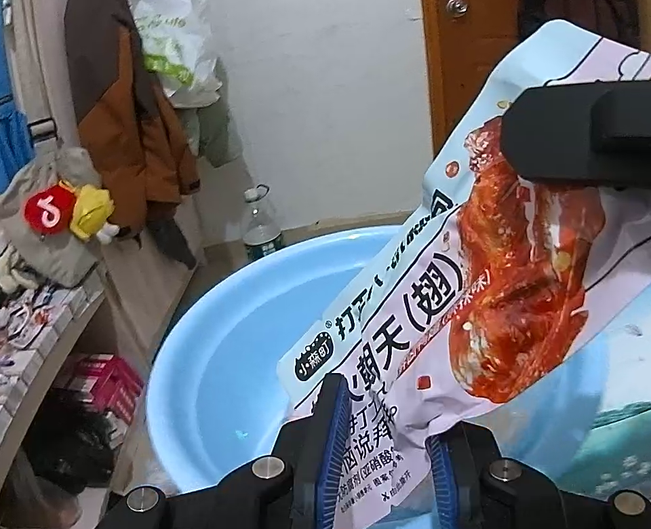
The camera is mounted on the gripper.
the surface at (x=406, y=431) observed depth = 0.100 m
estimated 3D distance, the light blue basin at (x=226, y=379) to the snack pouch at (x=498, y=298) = 0.228 m
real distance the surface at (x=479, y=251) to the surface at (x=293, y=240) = 1.654 m
